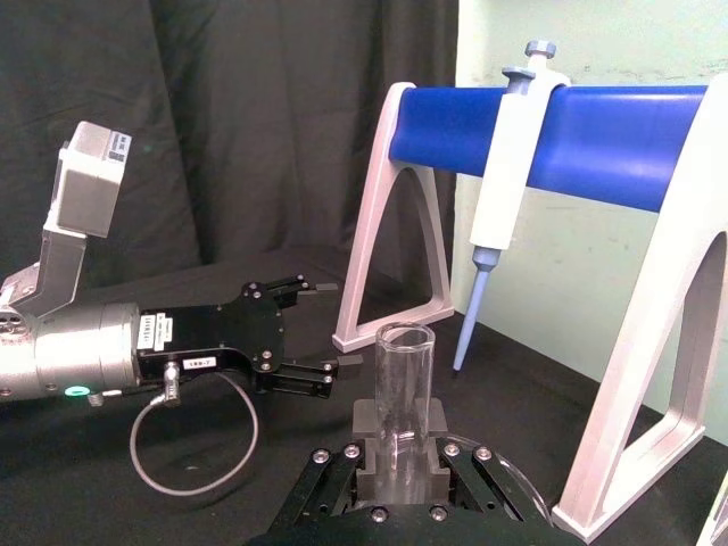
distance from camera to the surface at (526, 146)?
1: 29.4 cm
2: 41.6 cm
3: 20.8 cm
1

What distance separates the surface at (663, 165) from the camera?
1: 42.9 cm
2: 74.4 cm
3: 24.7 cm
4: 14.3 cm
3

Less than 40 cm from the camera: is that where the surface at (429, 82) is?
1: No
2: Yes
1

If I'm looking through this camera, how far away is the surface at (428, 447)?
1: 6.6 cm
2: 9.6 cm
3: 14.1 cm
3

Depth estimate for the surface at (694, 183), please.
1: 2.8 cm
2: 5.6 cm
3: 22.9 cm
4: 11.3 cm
3

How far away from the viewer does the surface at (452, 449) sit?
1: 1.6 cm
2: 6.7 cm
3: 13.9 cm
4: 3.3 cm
3

